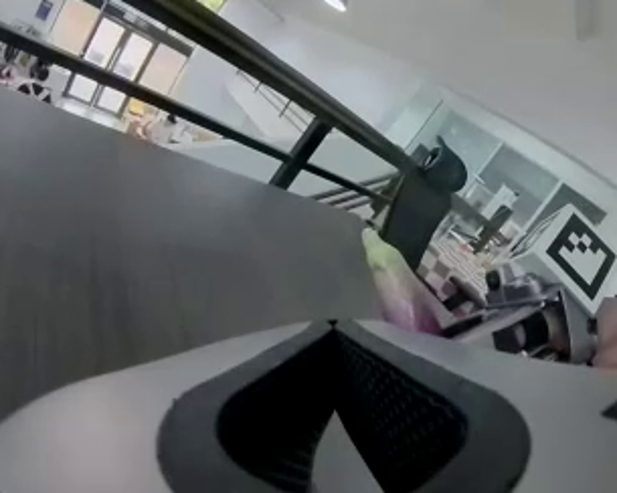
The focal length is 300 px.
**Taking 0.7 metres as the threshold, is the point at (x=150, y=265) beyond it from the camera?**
nope

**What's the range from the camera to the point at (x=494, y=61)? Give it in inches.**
I'd say 116.0 inches.

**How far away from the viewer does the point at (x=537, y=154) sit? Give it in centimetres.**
Its depth is about 368.7 centimetres.

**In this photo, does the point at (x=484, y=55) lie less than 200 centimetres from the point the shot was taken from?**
nope

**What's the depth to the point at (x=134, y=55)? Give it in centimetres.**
543.0 centimetres or so.

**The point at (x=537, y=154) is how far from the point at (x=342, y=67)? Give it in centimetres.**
Around 358.1 centimetres, point to point.

